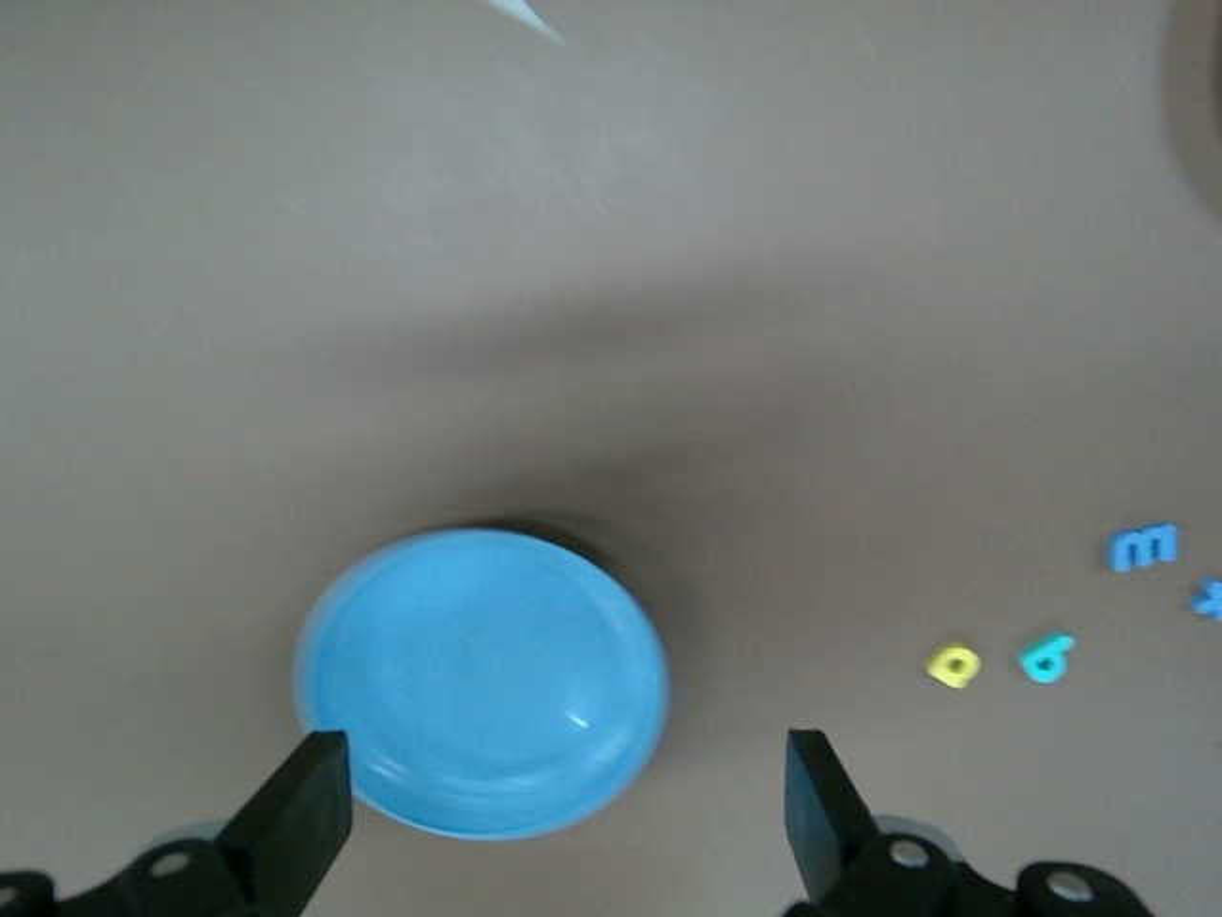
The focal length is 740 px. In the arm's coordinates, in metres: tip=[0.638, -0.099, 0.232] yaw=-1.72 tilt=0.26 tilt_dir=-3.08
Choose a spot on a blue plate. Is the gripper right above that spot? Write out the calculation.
Blue plate: pixel (489, 673)
Spot straight below the gripper: (571, 433)
Error right in the picture ≈ -0.052 m
Error up in the picture ≈ -0.138 m
Picture right, in the arm's axes = (cos(yaw), sin(yaw)) = (cos(-1.72), sin(-1.72)) = (-0.149, -0.989)
Picture up, in the arm's axes = (-sin(yaw), cos(yaw)) = (0.989, -0.149)
Move = error right * picture right + error up * picture up = -0.052 * (-0.149, -0.989) + (-0.138) * (0.989, -0.149) = (-0.129, 0.072) m
New position = tip + move = (0.638, -0.099) + (-0.129, 0.072) = (0.509, -0.027) m
Distance to move = sqrt((-0.129)^2 + 0.072^2) = 0.148 m
Lined up (within 0.02 m)? 0.148 >= 0.02, so no
